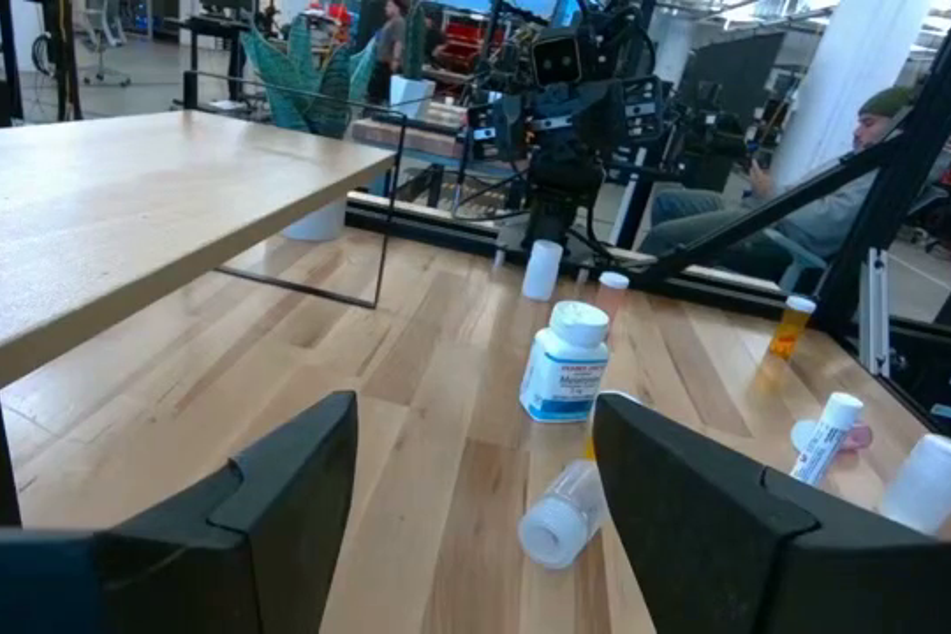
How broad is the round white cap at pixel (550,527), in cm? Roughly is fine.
Best guess: 3 cm.
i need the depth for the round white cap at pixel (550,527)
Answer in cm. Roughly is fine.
It's about 29 cm away.
